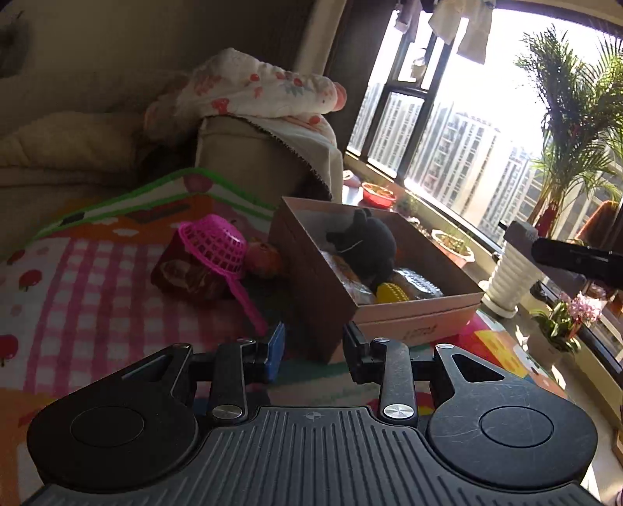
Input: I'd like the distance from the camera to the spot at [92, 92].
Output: 639 millimetres
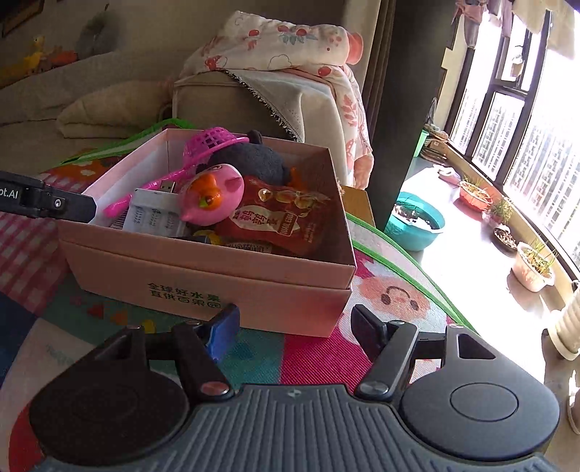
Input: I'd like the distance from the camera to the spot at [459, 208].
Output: 1812 millimetres
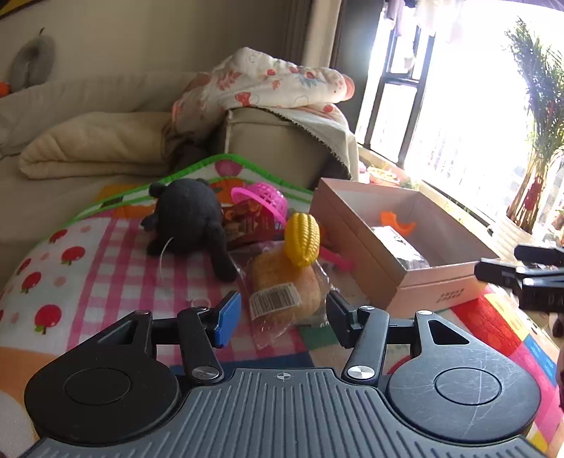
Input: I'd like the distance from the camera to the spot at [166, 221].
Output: 233 millimetres
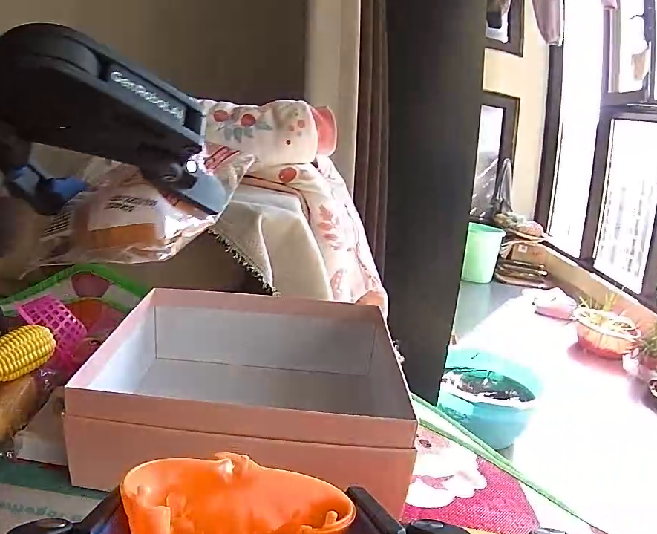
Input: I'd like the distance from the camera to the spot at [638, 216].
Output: 2709 millimetres
